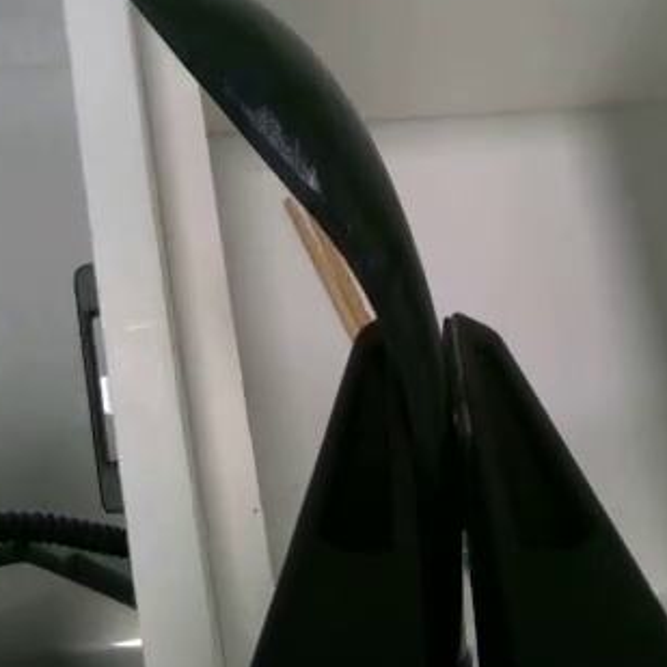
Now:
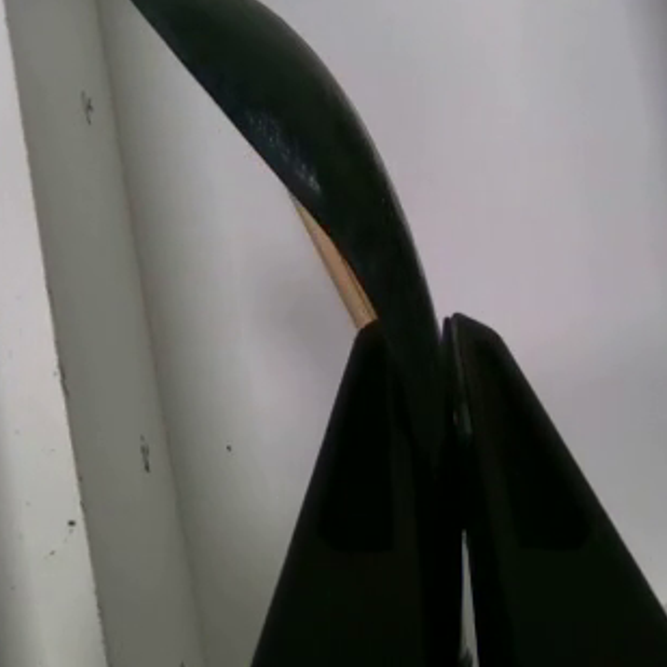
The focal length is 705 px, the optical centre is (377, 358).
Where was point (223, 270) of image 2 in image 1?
[293, 359]
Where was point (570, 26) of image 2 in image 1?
[537, 188]
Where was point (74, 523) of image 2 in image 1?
[259, 511]
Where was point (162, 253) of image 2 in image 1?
[251, 347]
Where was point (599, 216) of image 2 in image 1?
[558, 322]
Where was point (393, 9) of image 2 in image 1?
[412, 175]
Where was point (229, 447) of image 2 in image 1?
[296, 486]
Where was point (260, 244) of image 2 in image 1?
[319, 341]
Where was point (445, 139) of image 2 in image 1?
[449, 266]
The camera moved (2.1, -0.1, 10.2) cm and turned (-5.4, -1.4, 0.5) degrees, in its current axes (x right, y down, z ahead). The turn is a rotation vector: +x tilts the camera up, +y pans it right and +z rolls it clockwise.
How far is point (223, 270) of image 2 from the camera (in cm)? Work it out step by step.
In image 1: (293, 359)
Lens distortion: small
Corrected for the turn = (293, 359) rotated by (5.4, 1.4, -0.5) degrees = (310, 293)
Disparity in x = 310 - 223 = 87 px
Pixels from centre = 310 - 377 = -67 px
Depth = (focal length * move right - pixels from centre * move ahead) / disparity = (705 * 2.1 - (-67) * 10.2) / 87 = (1480.5 - (-683.4)) / 87 = 2163.9 / 87 = 24.9 cm
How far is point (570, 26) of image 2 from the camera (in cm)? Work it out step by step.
In image 1: (537, 188)
Lens distortion: small
Corrected for the turn = (537, 188) rotated by (5.4, 1.4, -0.5) degrees = (558, 113)
Disparity in y = 113 - 26 = 87 px
Pixels from centre = 113 - 358 = -245 px
Depth = (focal length * move down - pixels from centre * move ahead) / disparity = (705 * (-0.1) - (-245) * 10.2) / 87 = (-70.5 - (-2499)) / 87 = 2428.5 / 87 = 27.9 cm
